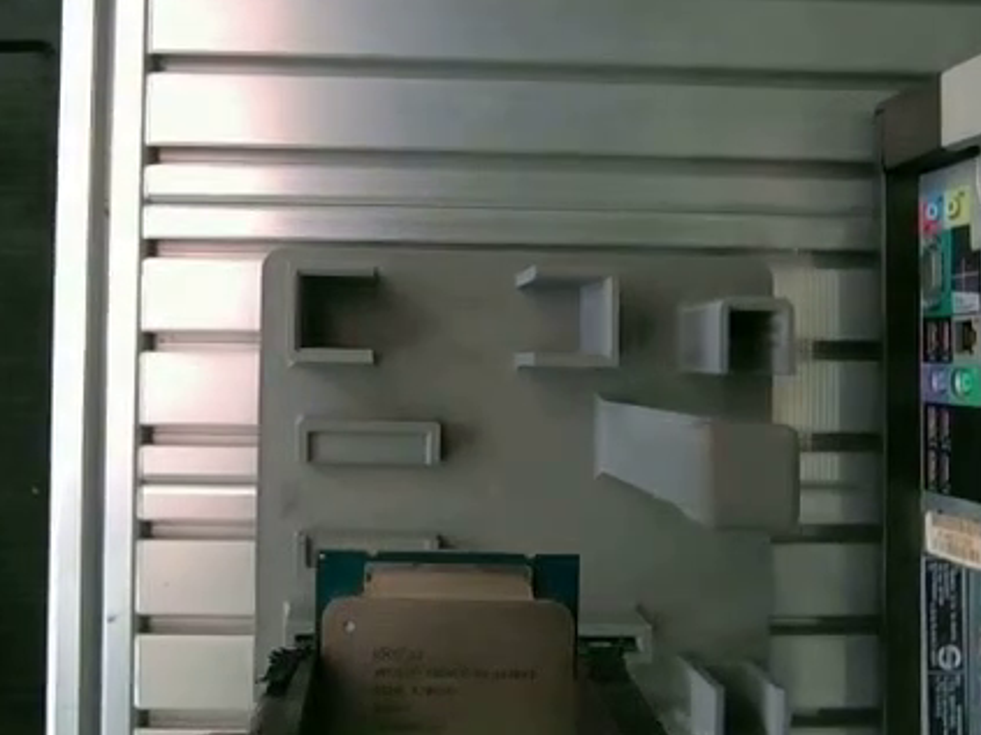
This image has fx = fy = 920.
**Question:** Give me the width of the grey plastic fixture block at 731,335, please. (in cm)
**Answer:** Maybe 4.6 centimetres.

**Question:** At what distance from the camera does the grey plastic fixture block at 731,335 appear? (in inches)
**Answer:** It's about 14.9 inches away.

